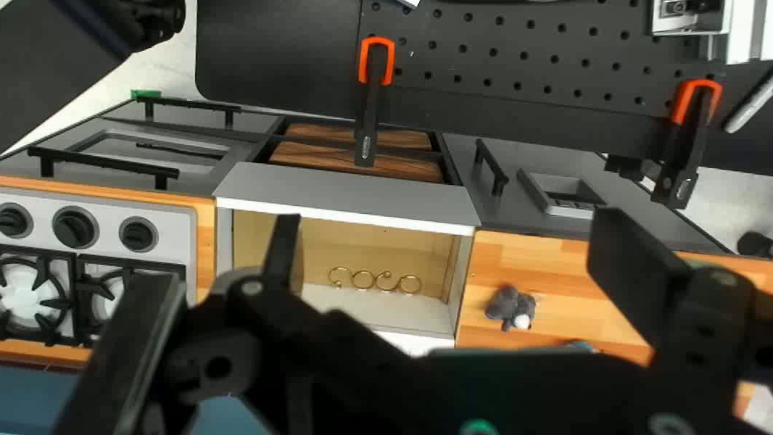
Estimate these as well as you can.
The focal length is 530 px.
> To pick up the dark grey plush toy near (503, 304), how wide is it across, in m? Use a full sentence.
The dark grey plush toy near (503, 304) has a width of 0.056 m.
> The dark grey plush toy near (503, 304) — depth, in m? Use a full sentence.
In this image, the depth of the dark grey plush toy near (503, 304) is roughly 0.628 m.
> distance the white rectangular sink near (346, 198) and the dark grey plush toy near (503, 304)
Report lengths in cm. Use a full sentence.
The distance from the white rectangular sink near (346, 198) to the dark grey plush toy near (503, 304) is 24.5 cm.
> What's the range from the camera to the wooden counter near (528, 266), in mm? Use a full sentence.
Relative to the camera, the wooden counter near (528, 266) sits at a depth of 652 mm.
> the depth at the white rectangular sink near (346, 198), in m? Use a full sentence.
Relative to the camera, the white rectangular sink near (346, 198) sits at a depth of 0.730 m.
